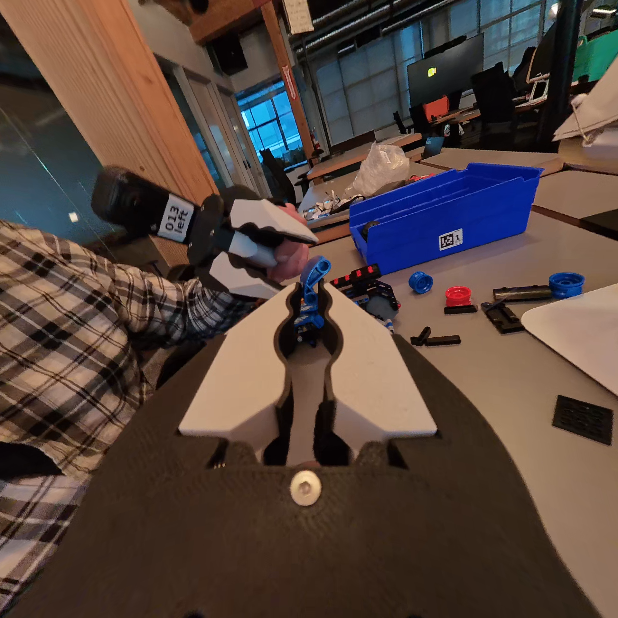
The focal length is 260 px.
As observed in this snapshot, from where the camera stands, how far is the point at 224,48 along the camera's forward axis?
4652 mm

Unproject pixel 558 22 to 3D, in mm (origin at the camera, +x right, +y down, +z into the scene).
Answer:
(650, -746, 674)

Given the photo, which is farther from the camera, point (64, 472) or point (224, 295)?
point (224, 295)

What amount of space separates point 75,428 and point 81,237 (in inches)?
108.61

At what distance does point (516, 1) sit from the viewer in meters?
4.67

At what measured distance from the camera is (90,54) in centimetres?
50.7

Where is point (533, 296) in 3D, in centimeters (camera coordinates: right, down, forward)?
(27.9, -1.5, 32.2)

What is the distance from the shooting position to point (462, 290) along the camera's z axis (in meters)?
0.36

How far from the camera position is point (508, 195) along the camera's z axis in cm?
41.9

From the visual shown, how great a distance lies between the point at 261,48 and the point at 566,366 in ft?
22.76

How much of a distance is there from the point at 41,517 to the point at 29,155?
9.405 feet

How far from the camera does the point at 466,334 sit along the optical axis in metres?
0.32

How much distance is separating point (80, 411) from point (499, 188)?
0.64 metres

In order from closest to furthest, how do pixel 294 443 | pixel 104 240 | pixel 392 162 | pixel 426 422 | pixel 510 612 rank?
pixel 510 612
pixel 426 422
pixel 294 443
pixel 392 162
pixel 104 240

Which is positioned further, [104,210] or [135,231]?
[135,231]

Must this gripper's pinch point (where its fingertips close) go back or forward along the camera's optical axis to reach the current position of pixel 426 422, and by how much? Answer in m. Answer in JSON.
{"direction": "back", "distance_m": 0.087}

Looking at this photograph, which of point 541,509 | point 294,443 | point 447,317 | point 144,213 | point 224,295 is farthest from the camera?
point 224,295

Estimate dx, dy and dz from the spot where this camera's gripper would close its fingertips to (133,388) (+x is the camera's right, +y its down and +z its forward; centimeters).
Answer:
(-24.5, 12.5, 20.9)

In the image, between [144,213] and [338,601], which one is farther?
[144,213]

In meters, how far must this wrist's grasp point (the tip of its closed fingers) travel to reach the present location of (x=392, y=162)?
0.92

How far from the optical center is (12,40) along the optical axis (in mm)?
1910

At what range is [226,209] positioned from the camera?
23.9 centimetres

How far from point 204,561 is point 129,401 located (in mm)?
380

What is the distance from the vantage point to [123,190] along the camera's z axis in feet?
0.66

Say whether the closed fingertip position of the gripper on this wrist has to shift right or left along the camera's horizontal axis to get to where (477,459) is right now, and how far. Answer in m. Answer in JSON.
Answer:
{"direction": "right", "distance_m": 0.037}

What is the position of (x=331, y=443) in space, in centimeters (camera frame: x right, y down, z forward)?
(2.2, 13.4, 25.8)

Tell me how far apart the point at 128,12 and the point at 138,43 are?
2.39 inches
